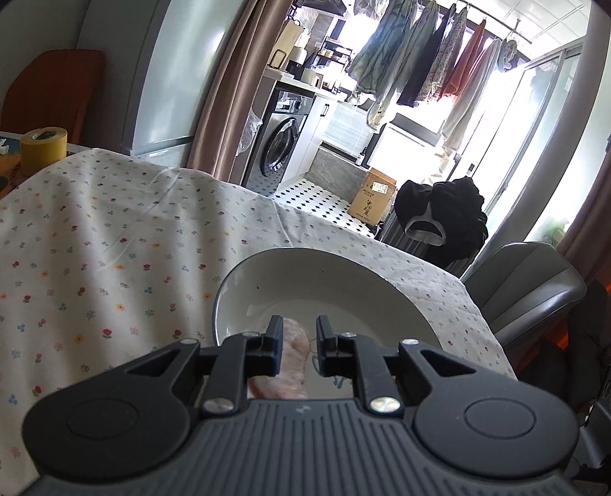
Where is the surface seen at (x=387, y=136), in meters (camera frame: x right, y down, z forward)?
(0.811, -1.116, 2.416)

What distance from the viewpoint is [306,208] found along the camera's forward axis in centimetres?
219.0

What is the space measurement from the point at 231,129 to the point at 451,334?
1.108 metres

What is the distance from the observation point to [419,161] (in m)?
2.277

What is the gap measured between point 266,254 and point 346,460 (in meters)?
0.209

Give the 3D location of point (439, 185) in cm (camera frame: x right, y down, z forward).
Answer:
(59.3, -29.6, 108.7)

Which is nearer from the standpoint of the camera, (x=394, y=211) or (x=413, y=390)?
(x=413, y=390)

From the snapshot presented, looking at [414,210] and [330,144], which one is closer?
[414,210]

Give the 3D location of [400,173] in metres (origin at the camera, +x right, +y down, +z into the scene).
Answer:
(0.919, -0.760, 2.451)

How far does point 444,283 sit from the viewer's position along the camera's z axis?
437mm

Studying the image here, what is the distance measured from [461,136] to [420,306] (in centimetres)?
176.9

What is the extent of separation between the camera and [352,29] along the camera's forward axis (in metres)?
2.036

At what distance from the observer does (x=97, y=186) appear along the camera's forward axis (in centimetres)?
28.4

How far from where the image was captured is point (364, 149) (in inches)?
99.93

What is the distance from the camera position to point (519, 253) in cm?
82.2

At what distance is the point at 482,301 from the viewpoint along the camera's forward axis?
910 mm

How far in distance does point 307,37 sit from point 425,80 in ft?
3.966

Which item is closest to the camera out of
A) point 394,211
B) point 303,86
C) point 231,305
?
point 231,305

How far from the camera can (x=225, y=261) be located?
0.266m

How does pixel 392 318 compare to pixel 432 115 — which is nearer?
pixel 392 318

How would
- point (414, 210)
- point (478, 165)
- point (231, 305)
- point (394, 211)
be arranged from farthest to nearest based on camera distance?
point (478, 165)
point (394, 211)
point (414, 210)
point (231, 305)

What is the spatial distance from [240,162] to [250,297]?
4.560ft

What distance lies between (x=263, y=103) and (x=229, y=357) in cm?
150.3
